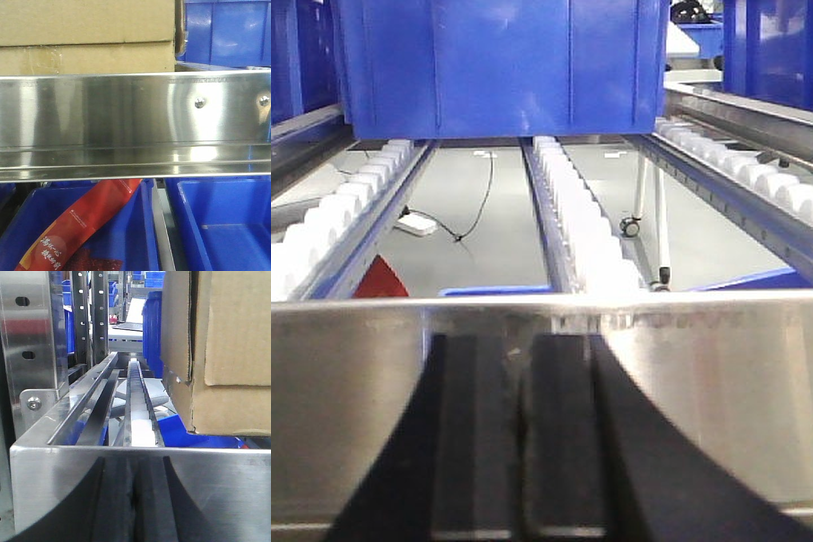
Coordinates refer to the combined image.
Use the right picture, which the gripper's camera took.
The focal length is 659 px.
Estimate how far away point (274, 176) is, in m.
0.562
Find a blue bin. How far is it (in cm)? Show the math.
Pixel: (505, 50)
Edge pixels: (336, 51), (664, 44)
Size in the image = √((664 - 336)² + (51 - 44)²) = 328 px
True size ≈ 34.6 cm
Depth = focal length · true size / size in the image = 659 · 34.6 / 328 = 69.5 cm
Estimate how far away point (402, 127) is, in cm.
72.8
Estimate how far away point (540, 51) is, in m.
0.680
